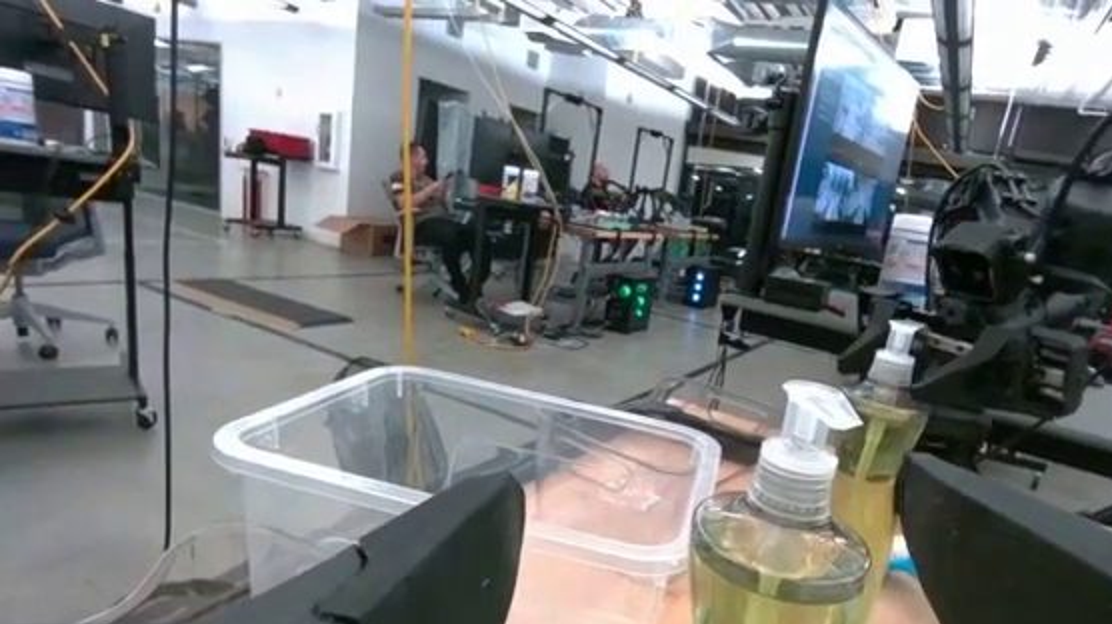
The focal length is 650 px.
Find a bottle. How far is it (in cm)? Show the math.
Pixel: (781, 563)
Edge pixels: (690, 541), (862, 577)
Apparent size = √((862 − 690)² + (577 − 541)²) = 176 px
Real size ≈ 5.7 cm
Distance = focal length × real size / apparent size = 650 × 5.7 / 176 = 21.1 cm
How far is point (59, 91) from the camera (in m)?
2.013
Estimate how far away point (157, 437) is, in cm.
239.3
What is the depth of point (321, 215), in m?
6.351
